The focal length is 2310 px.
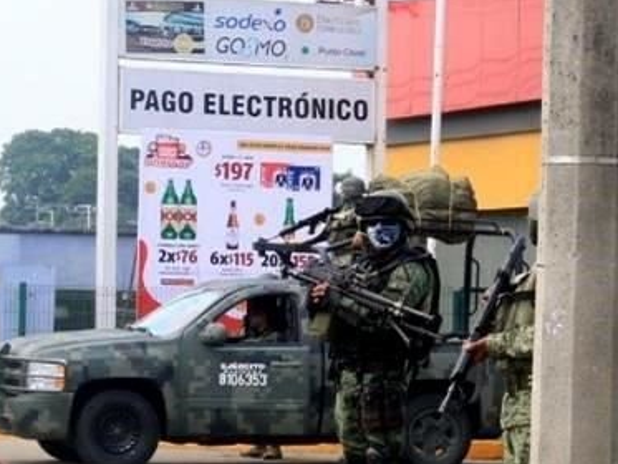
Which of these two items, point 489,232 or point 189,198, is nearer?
point 489,232

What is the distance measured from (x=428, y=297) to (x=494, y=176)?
60.9 ft

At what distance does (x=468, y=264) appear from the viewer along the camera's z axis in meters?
19.7

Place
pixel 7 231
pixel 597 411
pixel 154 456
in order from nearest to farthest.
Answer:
pixel 597 411
pixel 154 456
pixel 7 231

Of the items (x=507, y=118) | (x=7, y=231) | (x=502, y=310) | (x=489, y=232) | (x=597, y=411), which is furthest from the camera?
(x=7, y=231)

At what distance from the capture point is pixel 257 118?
23.8 m

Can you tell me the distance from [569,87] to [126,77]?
1651 centimetres

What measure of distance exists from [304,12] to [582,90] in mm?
16979

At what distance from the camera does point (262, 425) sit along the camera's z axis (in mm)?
19408

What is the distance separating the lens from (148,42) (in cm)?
2349

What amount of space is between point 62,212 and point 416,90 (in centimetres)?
4543

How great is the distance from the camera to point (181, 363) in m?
19.2

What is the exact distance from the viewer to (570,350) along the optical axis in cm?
709

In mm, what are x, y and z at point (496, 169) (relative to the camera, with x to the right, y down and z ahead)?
(2383, -792, 29331)

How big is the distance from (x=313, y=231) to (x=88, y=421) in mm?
2687

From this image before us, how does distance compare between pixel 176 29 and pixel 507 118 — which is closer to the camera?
pixel 176 29

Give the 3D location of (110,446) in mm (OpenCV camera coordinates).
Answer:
(-1630, 1762, 19019)

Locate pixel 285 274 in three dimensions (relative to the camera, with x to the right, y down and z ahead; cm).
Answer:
(-14, 26, 1403)

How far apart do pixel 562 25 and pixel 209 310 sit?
1257cm

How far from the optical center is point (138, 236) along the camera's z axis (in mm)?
23464

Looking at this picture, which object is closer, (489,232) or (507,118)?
(489,232)

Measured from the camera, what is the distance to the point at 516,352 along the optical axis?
9.13 metres

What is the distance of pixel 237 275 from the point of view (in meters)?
23.7
